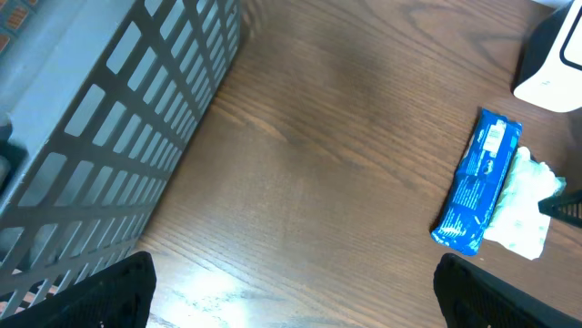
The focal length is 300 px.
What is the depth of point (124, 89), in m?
0.159
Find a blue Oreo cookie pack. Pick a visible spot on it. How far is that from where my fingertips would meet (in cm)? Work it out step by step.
Where the fingertips would meet: at (290, 269), depth ≈ 9.5 cm
Blue Oreo cookie pack: at (482, 169), depth ≈ 37.3 cm
Forward = object depth - fingertip depth = 37.3 - 9.5 = 27.8 cm
Right of the fingertips ≈ 24.2 cm
Down from the fingertips ≈ -2.7 cm
Distance = √(forward² + right² + down²) = √(27.8² + 24.2² + (-2.7)²) = 37.0 cm
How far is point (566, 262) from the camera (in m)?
0.390
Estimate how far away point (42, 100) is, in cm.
10.7
